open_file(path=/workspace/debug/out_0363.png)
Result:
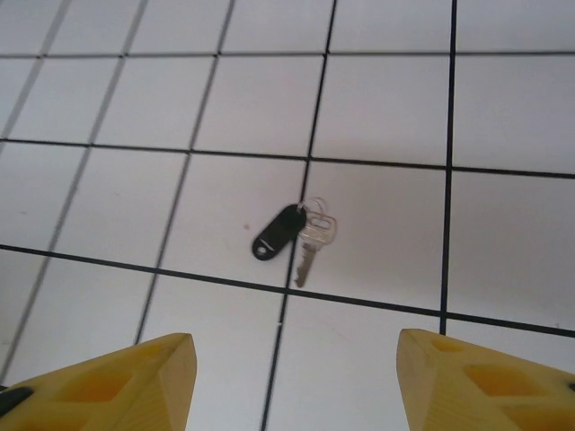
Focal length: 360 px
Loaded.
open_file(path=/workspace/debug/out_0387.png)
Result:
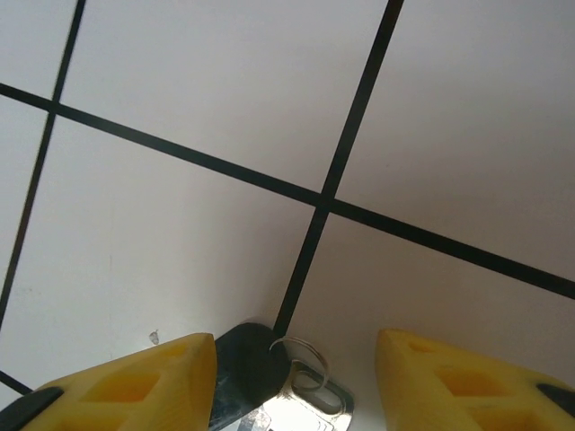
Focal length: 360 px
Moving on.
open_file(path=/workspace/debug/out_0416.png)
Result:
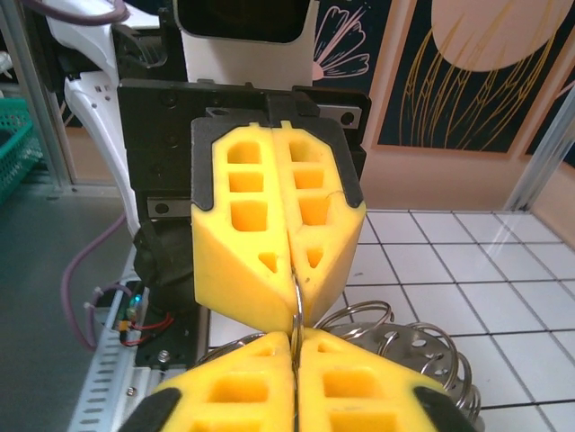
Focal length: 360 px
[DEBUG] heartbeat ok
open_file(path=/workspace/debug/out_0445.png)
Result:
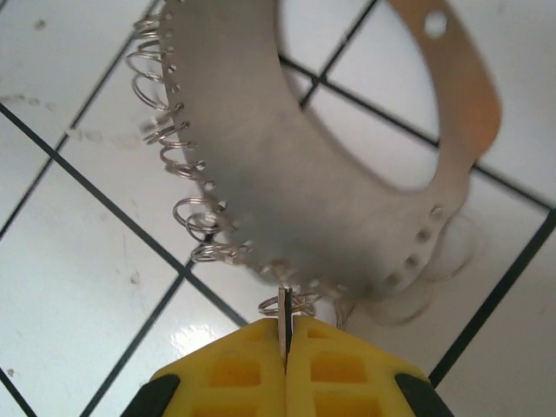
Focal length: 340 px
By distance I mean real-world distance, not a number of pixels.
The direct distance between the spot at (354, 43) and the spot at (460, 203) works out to 8 cm.
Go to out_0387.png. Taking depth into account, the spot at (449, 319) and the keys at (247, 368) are 6 cm apart.
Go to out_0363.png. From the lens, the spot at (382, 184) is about 25 cm away.
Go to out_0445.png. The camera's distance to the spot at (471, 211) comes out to 12 cm.
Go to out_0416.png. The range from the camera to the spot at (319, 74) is 64 cm.
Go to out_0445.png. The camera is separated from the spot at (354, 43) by 14 cm.
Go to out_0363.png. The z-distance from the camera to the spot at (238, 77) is 31 cm.
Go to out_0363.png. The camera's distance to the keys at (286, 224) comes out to 25 cm.
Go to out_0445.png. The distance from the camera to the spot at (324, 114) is 14 cm.
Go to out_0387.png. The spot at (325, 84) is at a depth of 10 cm.
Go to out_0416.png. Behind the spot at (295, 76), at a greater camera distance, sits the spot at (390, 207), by 67 cm.
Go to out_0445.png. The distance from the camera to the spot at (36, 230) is 17 cm.
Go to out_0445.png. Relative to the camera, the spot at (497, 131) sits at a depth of 12 cm.
